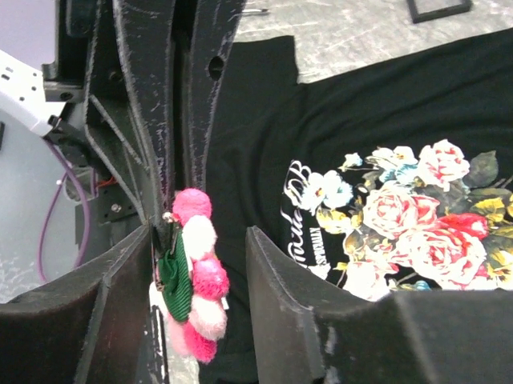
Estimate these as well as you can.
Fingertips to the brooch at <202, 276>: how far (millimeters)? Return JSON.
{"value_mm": 34}
